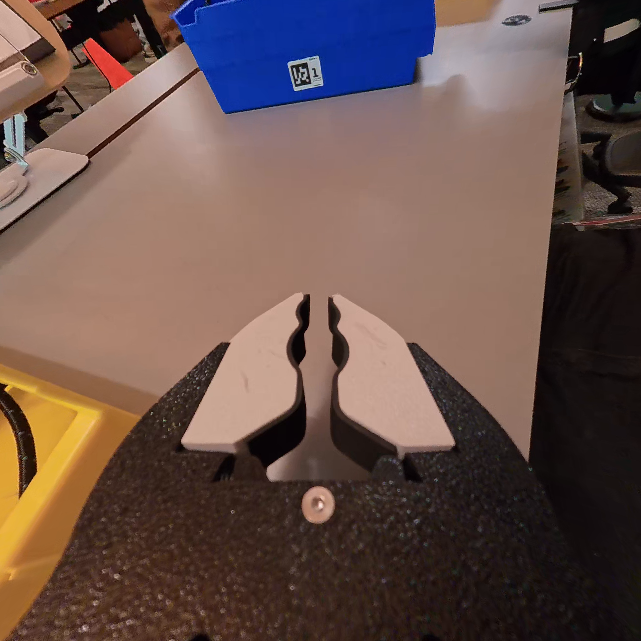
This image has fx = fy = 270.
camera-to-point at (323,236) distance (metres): 0.235
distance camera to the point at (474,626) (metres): 0.037
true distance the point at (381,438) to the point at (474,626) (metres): 0.031
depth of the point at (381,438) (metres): 0.064
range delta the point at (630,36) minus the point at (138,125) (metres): 0.202
